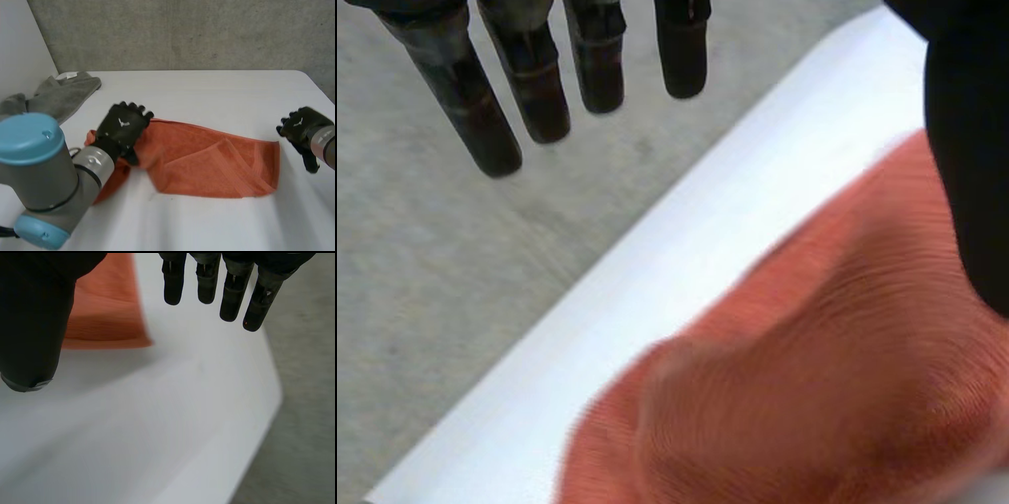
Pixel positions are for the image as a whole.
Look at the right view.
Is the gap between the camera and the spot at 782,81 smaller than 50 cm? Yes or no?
No
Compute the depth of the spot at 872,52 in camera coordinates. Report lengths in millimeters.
Around 661 mm
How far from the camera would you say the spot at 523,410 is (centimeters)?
Around 48.8 cm
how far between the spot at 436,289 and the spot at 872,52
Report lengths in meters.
Around 0.615 m
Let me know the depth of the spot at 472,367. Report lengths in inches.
Around 25.9 in
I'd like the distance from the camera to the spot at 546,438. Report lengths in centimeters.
Around 41.1 cm
